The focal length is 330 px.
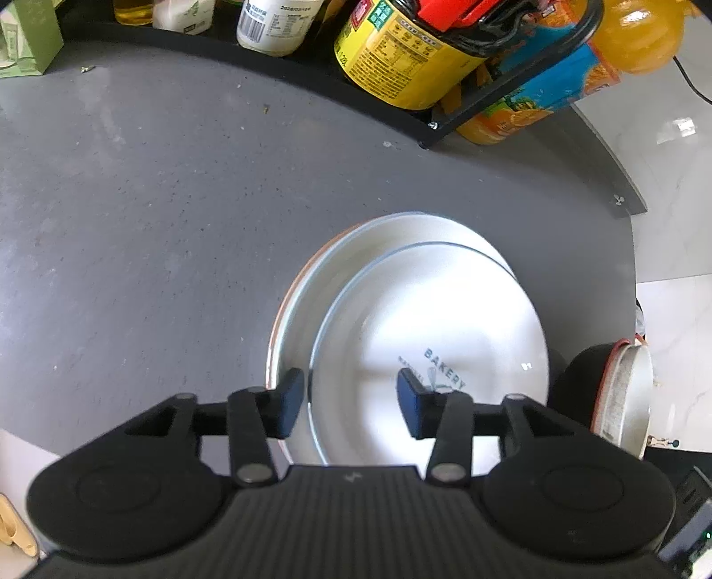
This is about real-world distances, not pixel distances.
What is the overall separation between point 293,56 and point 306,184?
11.4 centimetres

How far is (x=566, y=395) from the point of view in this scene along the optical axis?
28.5 centimetres

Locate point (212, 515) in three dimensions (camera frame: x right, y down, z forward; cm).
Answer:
(-2.5, 3.9, 4.5)

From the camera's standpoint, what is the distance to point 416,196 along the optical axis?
258 millimetres

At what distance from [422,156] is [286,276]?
16.1cm

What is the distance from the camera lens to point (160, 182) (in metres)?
0.17

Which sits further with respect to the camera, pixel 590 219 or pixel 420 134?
pixel 590 219

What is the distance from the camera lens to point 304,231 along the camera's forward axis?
0.21 metres

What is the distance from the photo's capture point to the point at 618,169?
0.42 meters

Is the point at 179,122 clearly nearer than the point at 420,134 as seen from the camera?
Yes

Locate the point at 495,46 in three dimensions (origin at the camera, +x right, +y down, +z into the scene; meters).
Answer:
(0.095, -0.167, 0.157)

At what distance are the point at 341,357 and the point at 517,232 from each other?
0.815 feet

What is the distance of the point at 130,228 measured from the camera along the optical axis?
0.17 m

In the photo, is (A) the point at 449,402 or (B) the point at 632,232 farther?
(B) the point at 632,232

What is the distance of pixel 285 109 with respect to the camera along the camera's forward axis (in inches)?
8.45

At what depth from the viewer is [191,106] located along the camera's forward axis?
184 mm

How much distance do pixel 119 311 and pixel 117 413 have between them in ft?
0.21
